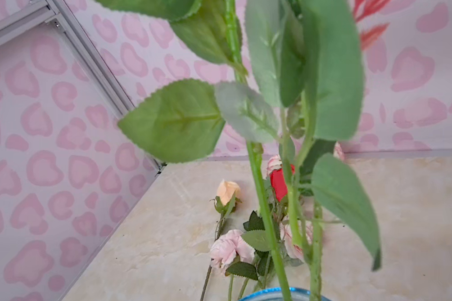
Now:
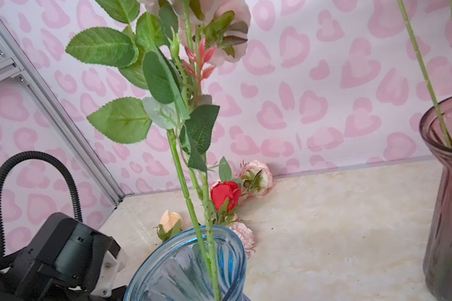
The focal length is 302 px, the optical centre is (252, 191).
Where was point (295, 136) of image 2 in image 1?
[379, 107]
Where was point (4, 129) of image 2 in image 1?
[41, 83]
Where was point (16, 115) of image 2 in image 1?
[54, 67]
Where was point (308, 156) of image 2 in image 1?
[392, 133]
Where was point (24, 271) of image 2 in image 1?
moved
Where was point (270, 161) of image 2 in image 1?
hidden
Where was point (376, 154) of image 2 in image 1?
out of view
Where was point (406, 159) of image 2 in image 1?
out of view
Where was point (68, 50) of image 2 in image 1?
out of view
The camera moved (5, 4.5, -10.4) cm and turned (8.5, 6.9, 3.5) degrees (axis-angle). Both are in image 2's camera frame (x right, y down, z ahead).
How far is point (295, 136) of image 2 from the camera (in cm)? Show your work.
Same point in image 1: (379, 107)
Lens distortion: small, but non-square pixels can throw off triangulation
Depth ~ 64.1 cm
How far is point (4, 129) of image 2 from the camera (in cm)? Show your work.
Same point in image 1: (41, 83)
Lens distortion: small, but non-square pixels can throw off triangulation
Depth ~ 69.6 cm
